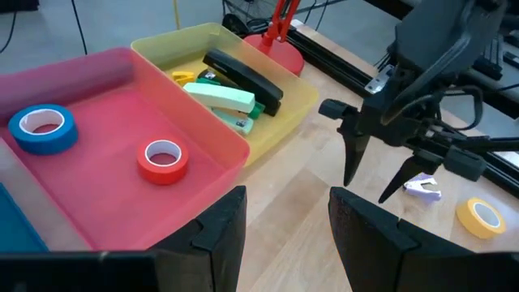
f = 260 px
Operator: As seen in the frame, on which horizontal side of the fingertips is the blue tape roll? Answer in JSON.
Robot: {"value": "left"}
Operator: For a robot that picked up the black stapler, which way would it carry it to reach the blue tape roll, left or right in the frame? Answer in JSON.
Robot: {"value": "left"}
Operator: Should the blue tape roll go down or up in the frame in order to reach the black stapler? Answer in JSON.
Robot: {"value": "up"}
